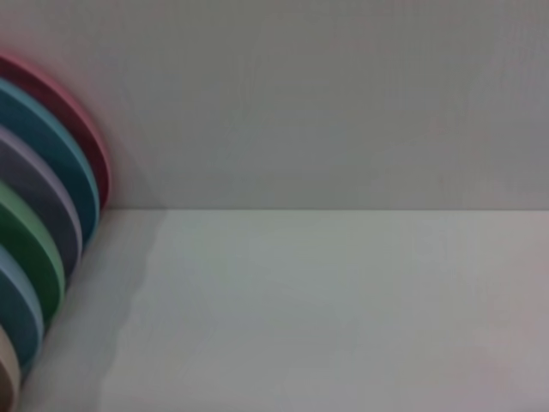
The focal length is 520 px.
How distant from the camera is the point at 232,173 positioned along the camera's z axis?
1.501 feet

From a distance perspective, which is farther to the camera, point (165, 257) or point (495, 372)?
point (165, 257)

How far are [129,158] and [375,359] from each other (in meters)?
0.264

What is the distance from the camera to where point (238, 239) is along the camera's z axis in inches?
17.84

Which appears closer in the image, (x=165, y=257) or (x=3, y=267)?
(x=3, y=267)

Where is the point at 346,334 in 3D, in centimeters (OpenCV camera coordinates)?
(4.6, 9.0, 36.8)

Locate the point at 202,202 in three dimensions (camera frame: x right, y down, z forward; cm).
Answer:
(-7.4, -0.5, 48.7)

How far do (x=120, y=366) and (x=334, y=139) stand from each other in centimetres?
23.8

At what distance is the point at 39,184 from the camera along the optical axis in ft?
1.142

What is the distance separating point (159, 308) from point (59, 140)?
0.149 m

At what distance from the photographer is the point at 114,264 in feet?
1.509

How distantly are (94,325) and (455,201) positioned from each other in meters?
0.312

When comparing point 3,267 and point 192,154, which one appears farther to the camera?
point 192,154

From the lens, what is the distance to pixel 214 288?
42.0cm

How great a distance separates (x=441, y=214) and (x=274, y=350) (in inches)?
7.05

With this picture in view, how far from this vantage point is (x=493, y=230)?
1.353 ft

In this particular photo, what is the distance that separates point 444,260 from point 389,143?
0.331ft

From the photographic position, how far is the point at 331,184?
452mm

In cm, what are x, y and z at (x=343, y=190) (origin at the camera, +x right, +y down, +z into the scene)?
(5.5, -1.4, 45.3)

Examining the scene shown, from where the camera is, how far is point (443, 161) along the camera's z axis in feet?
1.387

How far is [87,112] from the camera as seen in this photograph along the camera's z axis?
0.418m
